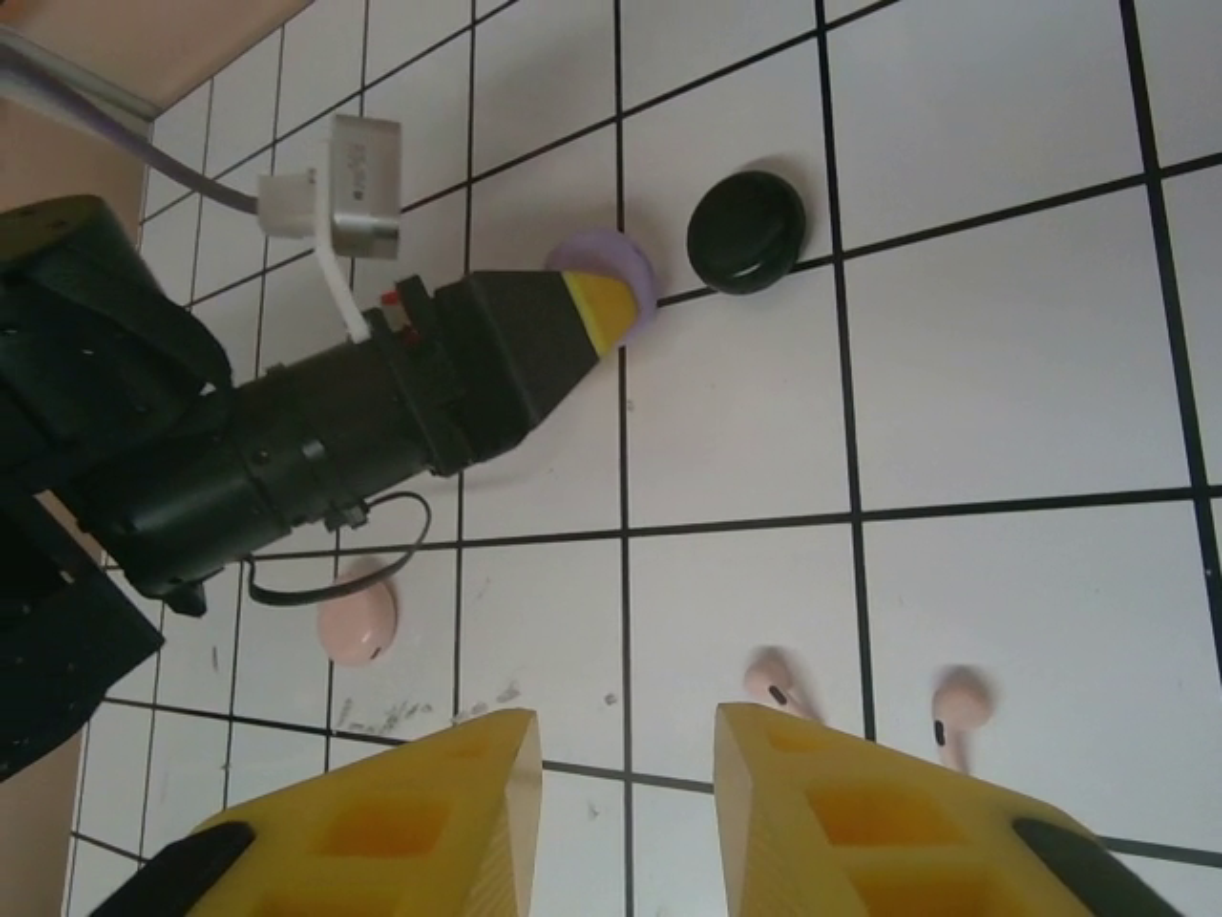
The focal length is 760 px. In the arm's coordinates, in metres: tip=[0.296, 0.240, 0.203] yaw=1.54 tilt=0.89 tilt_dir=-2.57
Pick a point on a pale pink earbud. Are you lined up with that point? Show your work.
Pale pink earbud: pixel (965, 696)
Spot straight below the gripper: (959, 676)
Gap right in the picture ≈ 0.002 m
Gap up in the picture ≈ -0.006 m
Picture right, in the arm's axes = (cos(yaw), sin(yaw)) = (cos(1.54), sin(1.54)) = (0.031, 1.000)
Picture up, in the arm's axes = (-sin(yaw), cos(yaw)) = (-1.000, 0.031)
Move = gap right · picture right + gap up · picture up = 0.002 · (0.031, 1.000) + (-0.006) · (-1.000, 0.031) = (0.006, 0.002) m
New position = tip + move = (0.296, 0.240) + (0.006, 0.002) = (0.302, 0.242) m
Length of the move = √(0.006² + 0.002²) = 0.006 m
Lined up (within 0.02 m)? 0.006 < 0.02, so yes
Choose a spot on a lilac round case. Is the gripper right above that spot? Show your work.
Lilac round case: pixel (604, 253)
Spot straight below the gripper: (959, 676)
Gap right in the picture ≈ -0.119 m
Gap up in the picture ≈ 0.179 m
Picture right, in the arm's axes = (cos(yaw), sin(yaw)) = (cos(1.54), sin(1.54)) = (0.031, 1.000)
Picture up, in the arm's axes = (-sin(yaw), cos(yaw)) = (-1.000, 0.031)
Move = gap right · picture right + gap up · picture up = -0.119 · (0.031, 1.000) + 0.179 · (-1.000, 0.031) = (-0.183, -0.113) m
New position = tip + move = (0.296, 0.240) + (-0.183, -0.113) = (0.113, 0.127) m
Length of the move = √((-0.183)² + (-0.113)²) = 0.215 m
Lined up (within 0.02 m)? 0.215 ≥ 0.02, so no
